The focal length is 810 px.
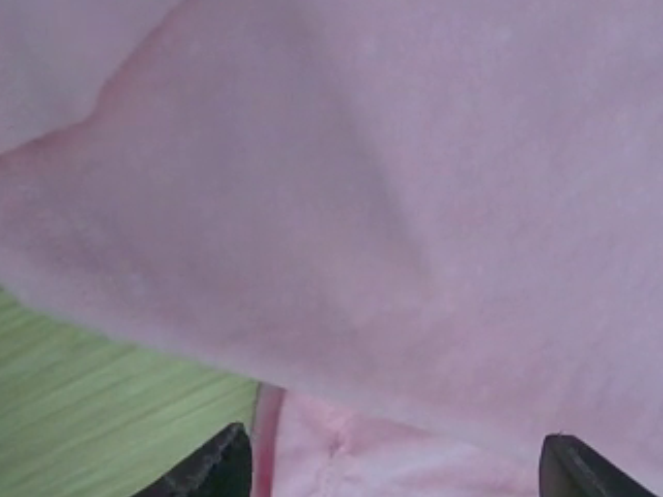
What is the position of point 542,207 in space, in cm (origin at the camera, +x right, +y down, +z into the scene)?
(5.4, -1.1, 20.6)

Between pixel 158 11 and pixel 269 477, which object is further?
pixel 269 477

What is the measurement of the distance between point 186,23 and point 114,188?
4.1cm

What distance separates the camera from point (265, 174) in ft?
0.65

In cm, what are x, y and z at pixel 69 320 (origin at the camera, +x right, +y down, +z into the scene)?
(-6.3, 1.8, 20.4)

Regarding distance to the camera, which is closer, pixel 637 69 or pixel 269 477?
pixel 637 69

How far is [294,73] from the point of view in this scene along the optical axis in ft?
0.62

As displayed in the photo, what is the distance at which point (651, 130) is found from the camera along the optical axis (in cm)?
20.2

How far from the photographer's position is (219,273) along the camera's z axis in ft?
0.67

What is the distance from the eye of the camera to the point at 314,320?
0.21 m

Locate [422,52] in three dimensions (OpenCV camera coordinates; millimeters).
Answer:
(21, -45, 191)

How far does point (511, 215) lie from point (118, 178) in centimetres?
9.5

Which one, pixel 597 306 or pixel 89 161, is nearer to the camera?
pixel 89 161

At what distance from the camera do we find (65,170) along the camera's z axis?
0.19 m

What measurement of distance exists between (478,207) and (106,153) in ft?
0.29

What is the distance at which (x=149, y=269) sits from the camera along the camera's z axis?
202 mm

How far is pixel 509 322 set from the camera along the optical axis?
0.709 ft

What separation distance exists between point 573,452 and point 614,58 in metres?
0.11

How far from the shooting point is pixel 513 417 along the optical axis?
226 millimetres

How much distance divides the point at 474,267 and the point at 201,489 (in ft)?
0.38

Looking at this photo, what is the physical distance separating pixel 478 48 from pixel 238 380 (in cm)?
10.2
